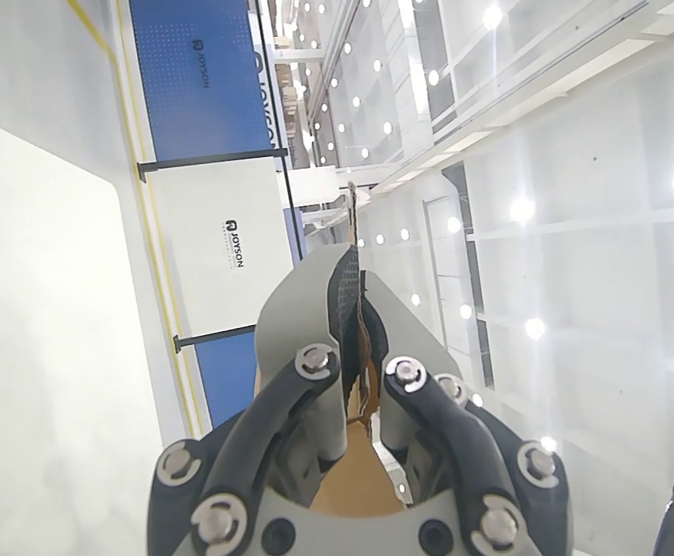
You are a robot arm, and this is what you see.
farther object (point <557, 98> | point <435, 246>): point <435, 246>
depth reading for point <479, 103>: 4.6 metres
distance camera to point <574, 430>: 4.4 metres
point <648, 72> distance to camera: 3.4 metres
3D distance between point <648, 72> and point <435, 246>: 3.6 metres
